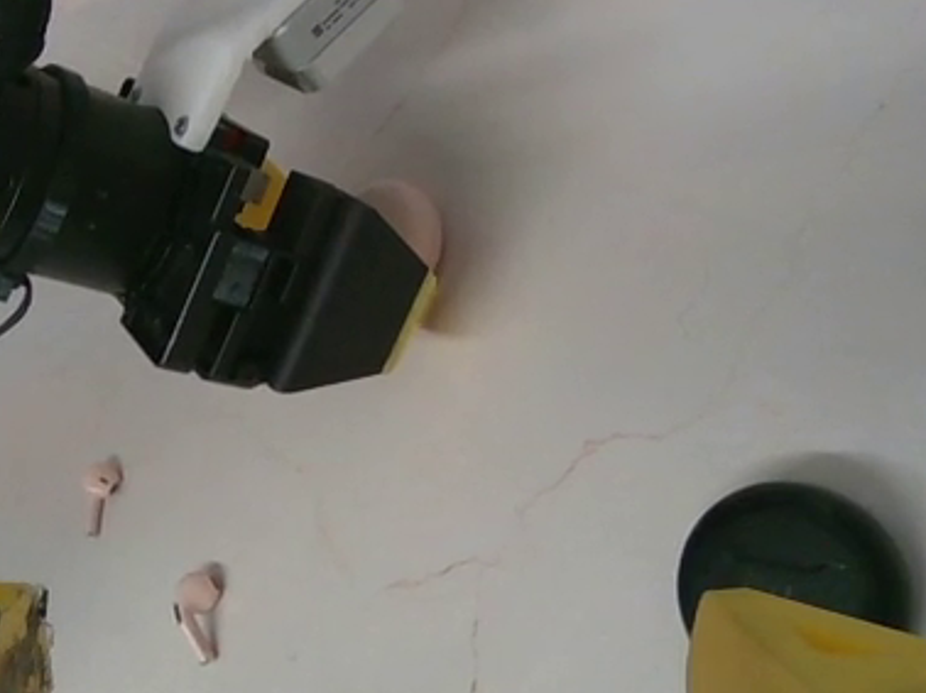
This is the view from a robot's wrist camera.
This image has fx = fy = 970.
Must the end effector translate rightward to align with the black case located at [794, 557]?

yes

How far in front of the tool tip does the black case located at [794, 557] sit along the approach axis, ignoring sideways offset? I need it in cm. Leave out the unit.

9.0

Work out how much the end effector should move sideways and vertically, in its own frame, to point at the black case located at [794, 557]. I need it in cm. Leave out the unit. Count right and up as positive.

[9.3, -7.3]

